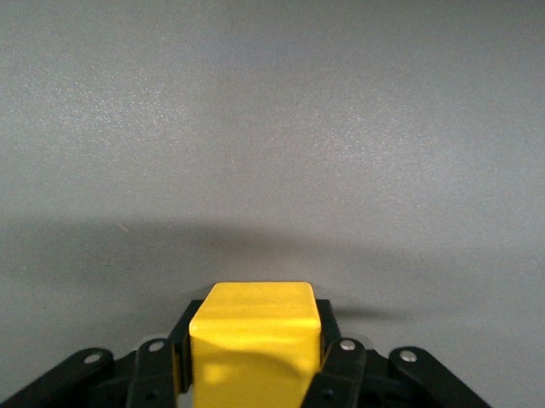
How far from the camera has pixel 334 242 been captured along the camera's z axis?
0.562ft

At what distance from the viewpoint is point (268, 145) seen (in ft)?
0.55

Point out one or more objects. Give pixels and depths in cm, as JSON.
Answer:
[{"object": "yellow block", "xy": [254, 340], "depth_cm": 12.1}]

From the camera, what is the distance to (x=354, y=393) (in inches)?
3.36

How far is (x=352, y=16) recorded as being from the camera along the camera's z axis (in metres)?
0.17

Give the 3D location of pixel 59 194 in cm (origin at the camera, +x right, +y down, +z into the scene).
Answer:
(-11.0, -0.6, 16.7)

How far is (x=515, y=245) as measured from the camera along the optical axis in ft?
0.57

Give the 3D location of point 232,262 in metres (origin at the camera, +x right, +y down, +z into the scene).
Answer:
(-0.022, 0.030, 0.171)

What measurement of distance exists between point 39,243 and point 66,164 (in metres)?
0.04

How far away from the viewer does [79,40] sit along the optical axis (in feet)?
0.53

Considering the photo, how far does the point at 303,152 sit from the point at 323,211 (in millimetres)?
32

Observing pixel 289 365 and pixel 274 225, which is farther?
pixel 274 225

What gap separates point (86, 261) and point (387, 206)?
0.519ft

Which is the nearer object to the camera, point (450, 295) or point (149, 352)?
point (149, 352)

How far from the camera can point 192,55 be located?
0.16 metres

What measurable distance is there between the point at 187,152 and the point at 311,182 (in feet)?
0.21

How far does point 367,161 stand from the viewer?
0.17m
